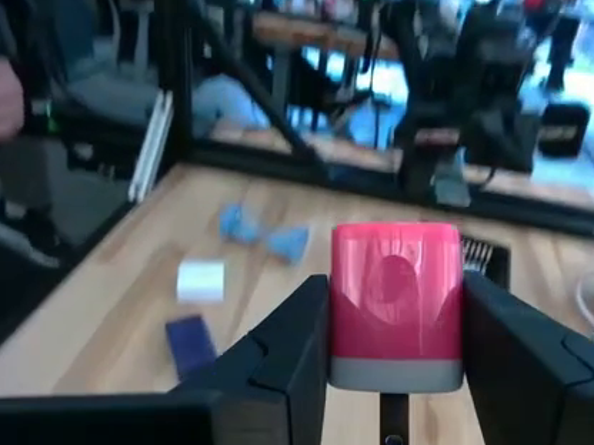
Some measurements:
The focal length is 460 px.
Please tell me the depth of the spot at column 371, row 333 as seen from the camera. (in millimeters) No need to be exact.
approximately 91 mm
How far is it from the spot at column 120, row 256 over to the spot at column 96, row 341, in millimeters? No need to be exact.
approximately 123 mm
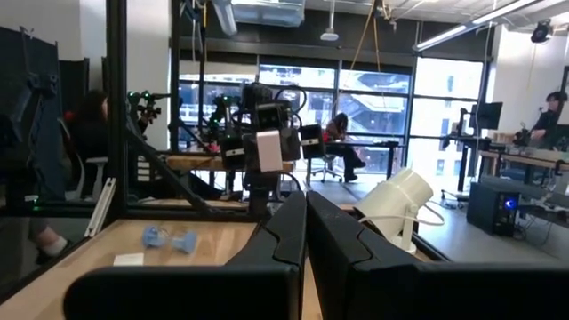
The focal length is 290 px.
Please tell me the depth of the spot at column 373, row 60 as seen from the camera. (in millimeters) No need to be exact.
approximately 4483 mm
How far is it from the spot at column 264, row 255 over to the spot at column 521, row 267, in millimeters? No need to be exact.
approximately 43 mm
